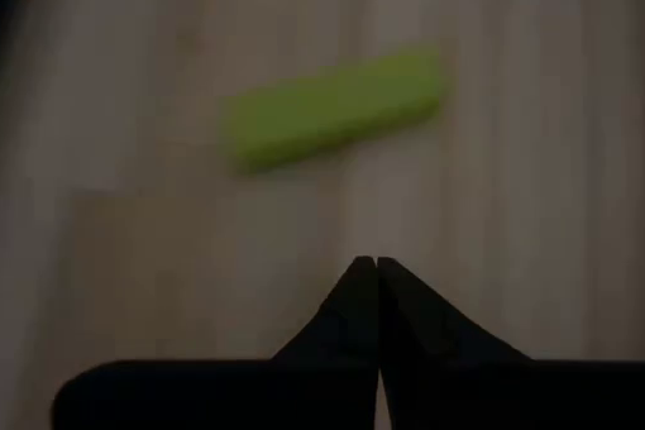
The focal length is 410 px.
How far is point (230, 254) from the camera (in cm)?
13.4
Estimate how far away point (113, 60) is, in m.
0.145
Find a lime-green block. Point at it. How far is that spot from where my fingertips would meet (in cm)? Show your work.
Where the fingertips would meet: at (378, 277), depth ~ 11.0 cm
Lime-green block: at (291, 119), depth ~ 13.5 cm
Forward = object depth - fingertip depth = 13.5 - 11.0 = 2.5 cm
Right of the fingertips ~ -2.6 cm
Down from the fingertips ~ -4.8 cm
Distance = sqrt(forward**2 + right**2 + down**2) = sqrt(2.5**2 + (-2.6)**2 + (-4.8)**2) = 6.0 cm
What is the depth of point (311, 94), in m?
0.137
